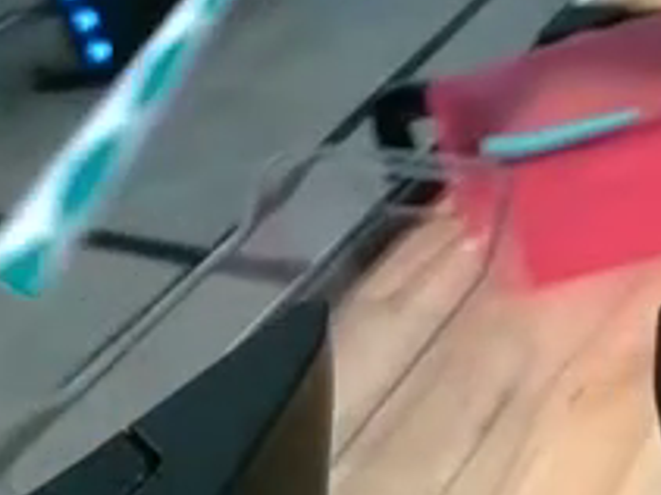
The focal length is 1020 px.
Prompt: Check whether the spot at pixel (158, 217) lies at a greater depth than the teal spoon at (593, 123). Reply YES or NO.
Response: YES.

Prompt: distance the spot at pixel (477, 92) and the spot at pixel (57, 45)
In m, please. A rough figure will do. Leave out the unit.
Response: 3.32

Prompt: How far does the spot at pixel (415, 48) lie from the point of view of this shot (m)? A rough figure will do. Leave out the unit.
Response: 3.03

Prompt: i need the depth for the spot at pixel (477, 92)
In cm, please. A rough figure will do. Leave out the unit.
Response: 71

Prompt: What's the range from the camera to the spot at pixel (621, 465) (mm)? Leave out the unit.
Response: 466

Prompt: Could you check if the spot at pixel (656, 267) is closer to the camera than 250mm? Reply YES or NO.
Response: NO.

